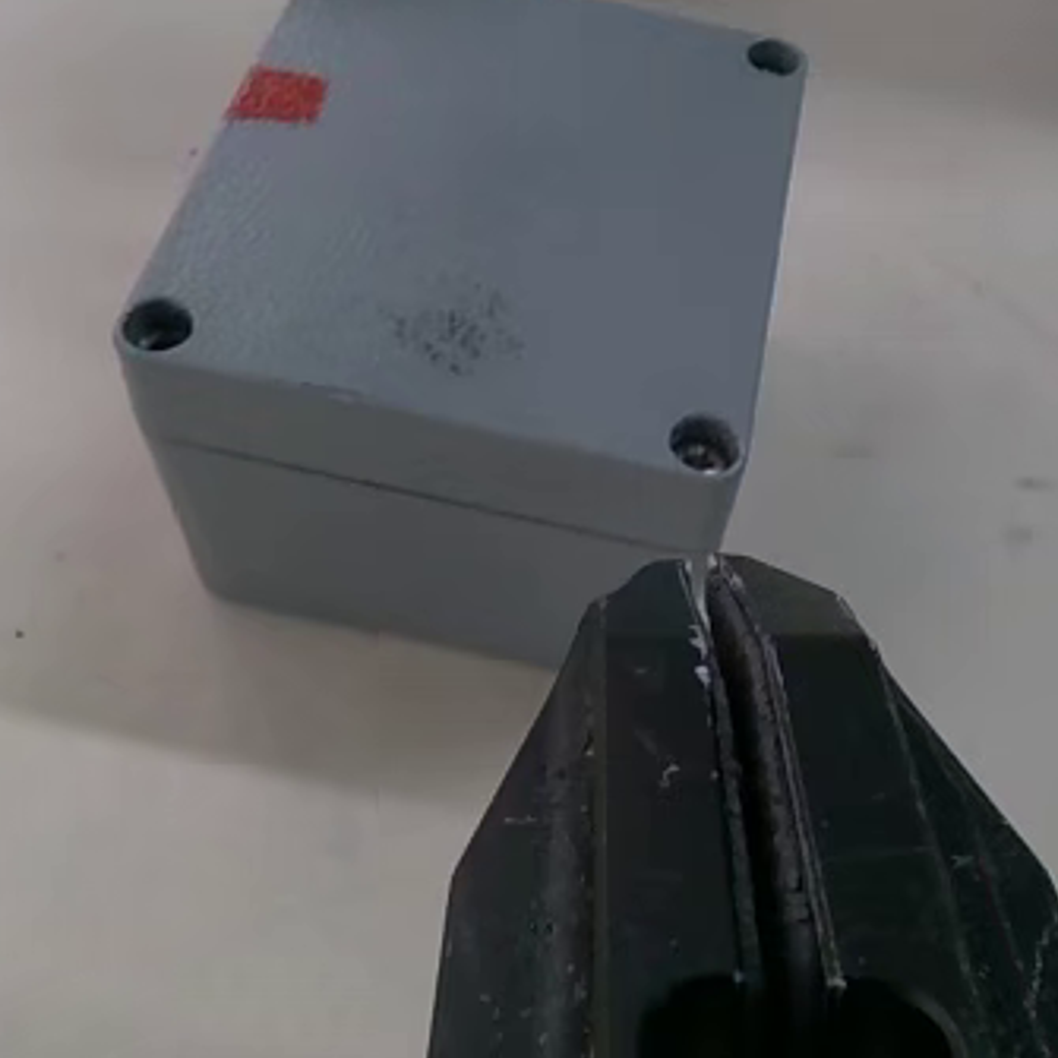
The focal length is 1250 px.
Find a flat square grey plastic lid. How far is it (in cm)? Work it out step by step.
Location: (468, 266)
Edge pixels: (194, 181), (769, 302)
Size in pixels = √((769 - 194)² + (302 - 181)²) = 588 px
True size ≈ 7.1 cm
Distance = focal length × true size / size in pixels = 1250 × 7.1 / 588 = 15.1 cm
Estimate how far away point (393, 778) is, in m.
0.171
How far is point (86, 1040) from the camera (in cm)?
15.1
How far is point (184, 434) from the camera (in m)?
0.146
